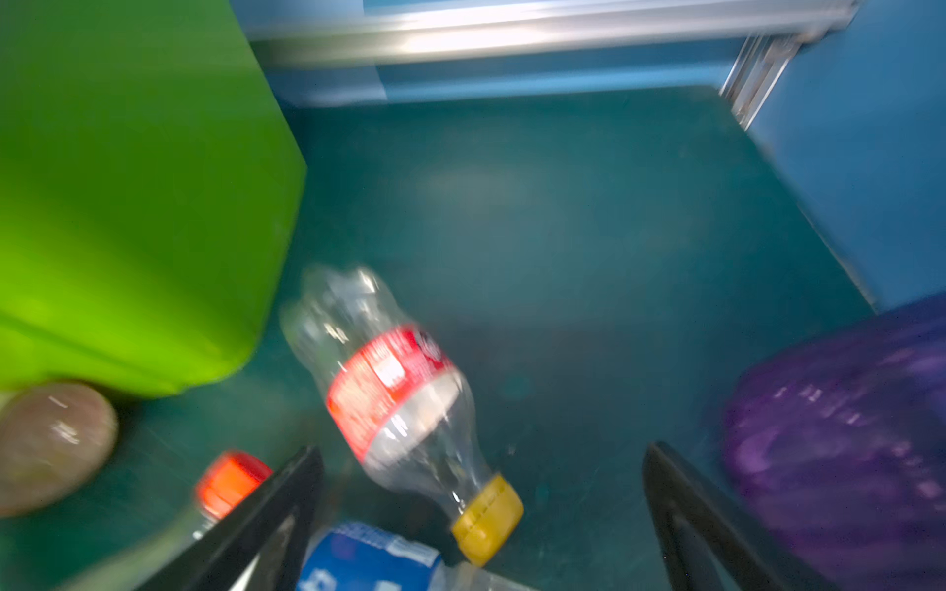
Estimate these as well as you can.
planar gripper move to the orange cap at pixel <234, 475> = Left by 107 millimeters / down by 57 millimeters
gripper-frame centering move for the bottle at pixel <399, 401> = Left by 32 millimeters / down by 28 millimeters
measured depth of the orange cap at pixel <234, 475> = 150 millimeters
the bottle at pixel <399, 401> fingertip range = 64 millimeters
